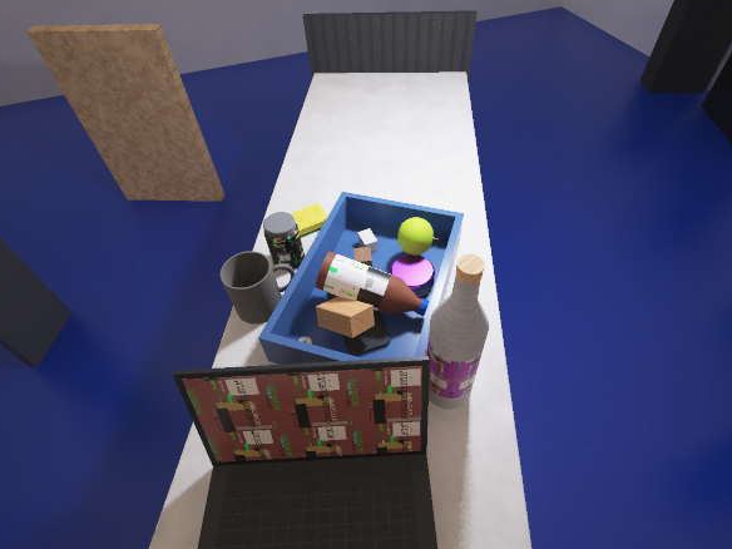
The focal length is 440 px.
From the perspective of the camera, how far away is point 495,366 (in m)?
0.731

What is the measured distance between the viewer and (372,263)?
2.919ft

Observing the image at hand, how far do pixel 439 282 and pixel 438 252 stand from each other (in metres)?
0.157

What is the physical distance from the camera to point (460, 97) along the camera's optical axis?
1.311m

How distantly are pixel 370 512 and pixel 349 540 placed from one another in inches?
1.69

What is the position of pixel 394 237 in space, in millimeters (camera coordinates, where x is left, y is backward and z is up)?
(-61, -935, 80)

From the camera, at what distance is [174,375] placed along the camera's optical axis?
0.535 metres

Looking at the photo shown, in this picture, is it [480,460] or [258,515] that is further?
[480,460]

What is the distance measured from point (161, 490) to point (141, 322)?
2.388 feet

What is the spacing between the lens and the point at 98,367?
5.751ft

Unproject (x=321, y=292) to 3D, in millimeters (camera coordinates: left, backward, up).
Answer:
(85, -849, -35)

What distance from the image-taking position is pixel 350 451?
62.8 centimetres

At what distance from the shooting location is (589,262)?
1966 millimetres

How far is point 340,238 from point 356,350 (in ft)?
0.928

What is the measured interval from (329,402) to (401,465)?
0.156 metres

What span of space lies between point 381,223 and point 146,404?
49.07 inches

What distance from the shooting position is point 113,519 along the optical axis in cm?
139.5

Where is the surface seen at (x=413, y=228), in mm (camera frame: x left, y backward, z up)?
(-89, -816, 86)

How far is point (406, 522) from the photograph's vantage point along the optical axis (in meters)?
0.580
